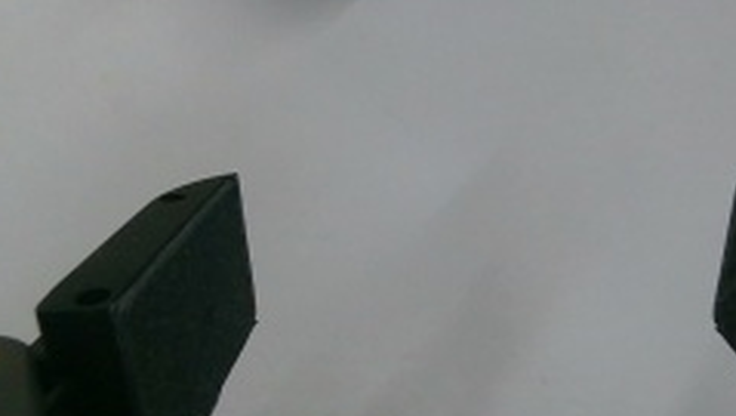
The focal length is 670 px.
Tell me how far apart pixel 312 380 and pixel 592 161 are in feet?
0.338

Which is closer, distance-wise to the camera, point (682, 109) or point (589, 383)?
point (589, 383)

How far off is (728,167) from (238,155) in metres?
0.148

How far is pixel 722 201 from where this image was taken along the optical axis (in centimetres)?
18.7

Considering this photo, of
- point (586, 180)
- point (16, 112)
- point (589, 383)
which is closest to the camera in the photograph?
point (589, 383)

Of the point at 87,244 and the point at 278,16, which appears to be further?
the point at 278,16

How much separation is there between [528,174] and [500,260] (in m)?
0.029

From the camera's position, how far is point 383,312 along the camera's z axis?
0.591ft

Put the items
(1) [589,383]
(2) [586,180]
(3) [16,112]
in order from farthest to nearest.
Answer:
(3) [16,112] > (2) [586,180] > (1) [589,383]

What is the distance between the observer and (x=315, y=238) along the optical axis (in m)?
0.191

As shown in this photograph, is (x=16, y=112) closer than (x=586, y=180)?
No

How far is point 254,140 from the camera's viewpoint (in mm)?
208

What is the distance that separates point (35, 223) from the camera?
0.658ft

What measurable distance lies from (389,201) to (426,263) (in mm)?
22

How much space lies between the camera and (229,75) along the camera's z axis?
0.718 feet

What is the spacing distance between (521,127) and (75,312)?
0.507ft

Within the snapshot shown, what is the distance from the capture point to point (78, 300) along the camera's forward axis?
0.076 m

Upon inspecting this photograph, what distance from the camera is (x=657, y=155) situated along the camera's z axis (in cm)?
19.5

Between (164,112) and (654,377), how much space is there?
16.3cm

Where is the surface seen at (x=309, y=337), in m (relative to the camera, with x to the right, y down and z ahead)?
(-0.015, 0.035, 0.179)

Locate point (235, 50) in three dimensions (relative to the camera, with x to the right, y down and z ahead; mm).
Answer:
(-42, -50, 223)

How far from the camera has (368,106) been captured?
21.0 cm

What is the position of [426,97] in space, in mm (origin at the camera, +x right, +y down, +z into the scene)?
(19, -34, 209)
